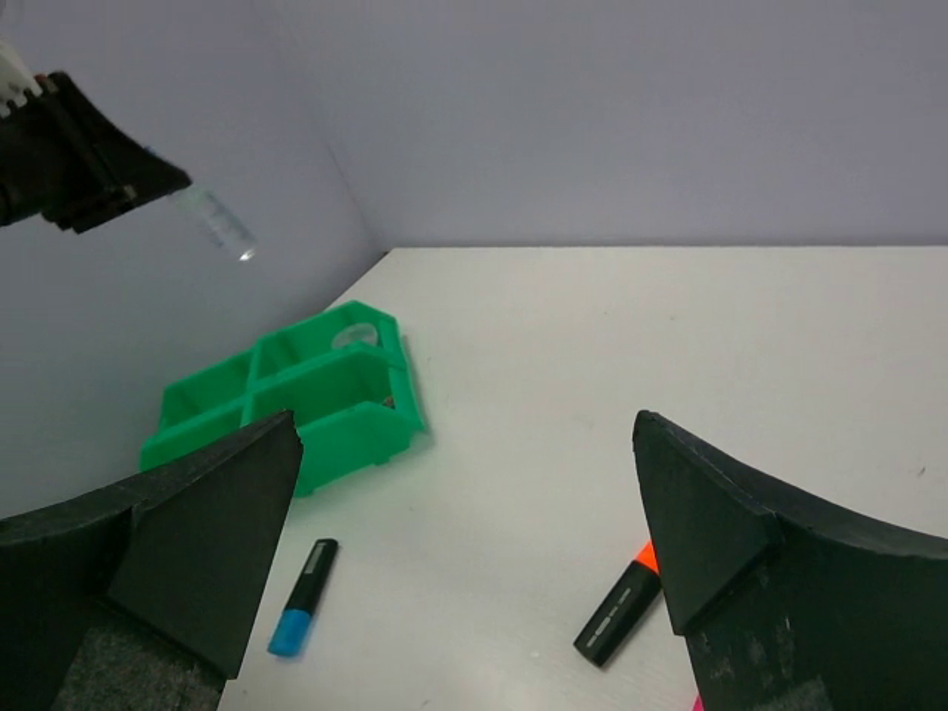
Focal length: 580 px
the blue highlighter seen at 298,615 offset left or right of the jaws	Left by 5.9 inches
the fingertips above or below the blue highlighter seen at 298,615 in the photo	Above
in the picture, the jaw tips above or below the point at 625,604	Above
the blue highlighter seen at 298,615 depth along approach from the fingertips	2.3 inches
